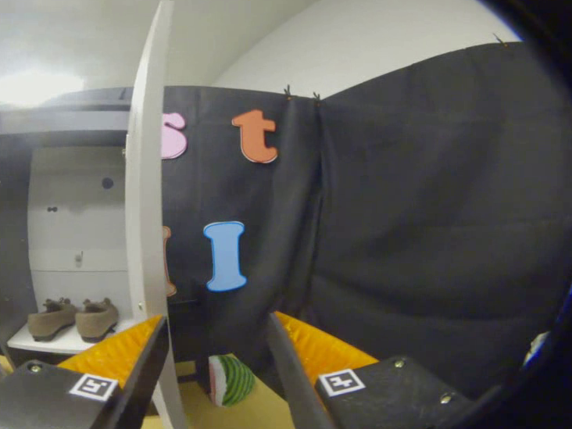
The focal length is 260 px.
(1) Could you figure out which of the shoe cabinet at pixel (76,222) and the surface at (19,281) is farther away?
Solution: That would be the shoe cabinet at pixel (76,222).
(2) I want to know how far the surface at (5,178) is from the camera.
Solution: It's 343mm away.
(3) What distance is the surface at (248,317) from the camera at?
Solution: Approximately 941mm.
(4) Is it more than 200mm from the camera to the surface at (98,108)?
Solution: Yep.
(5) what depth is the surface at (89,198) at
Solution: Close to 628mm.
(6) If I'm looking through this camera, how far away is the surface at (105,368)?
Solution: Its depth is about 63mm.
